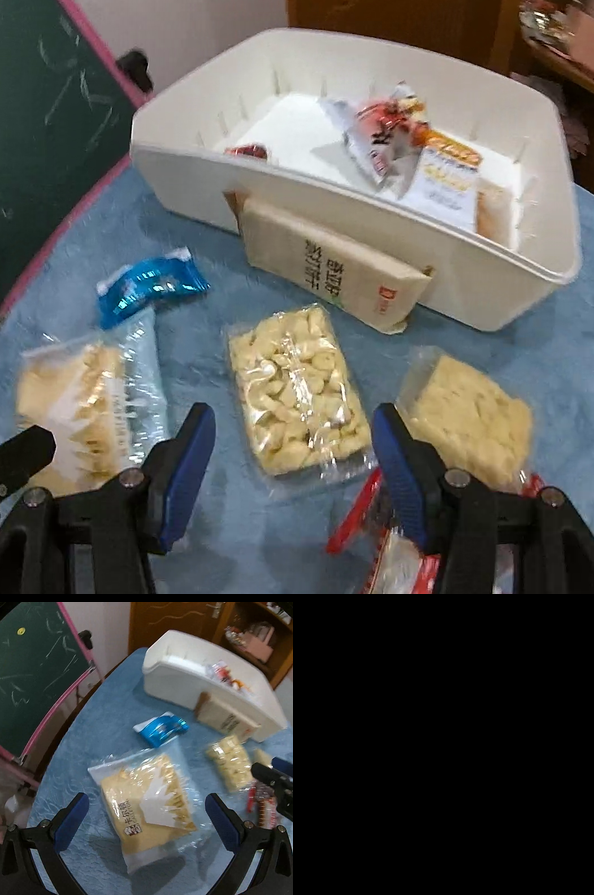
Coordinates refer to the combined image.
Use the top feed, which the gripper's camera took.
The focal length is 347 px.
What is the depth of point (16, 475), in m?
0.090
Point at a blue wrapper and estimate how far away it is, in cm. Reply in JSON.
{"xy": [150, 286], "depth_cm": 22.1}
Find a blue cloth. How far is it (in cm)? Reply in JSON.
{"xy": [574, 354], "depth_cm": 19.4}
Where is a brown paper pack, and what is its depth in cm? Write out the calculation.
Location: (337, 270)
Opposite edges: (236, 215), (413, 308)
Span in the image = sqrt((413 - 236)**2 + (308 - 215)**2) = 200 px
Physical span ~ 12.2 cm
Distance = focal length * physical span / span in the image = 347 * 12.2 / 200 = 21.2 cm
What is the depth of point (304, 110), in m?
0.339
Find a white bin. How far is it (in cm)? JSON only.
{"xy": [405, 236], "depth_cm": 16.5}
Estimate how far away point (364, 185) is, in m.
0.277
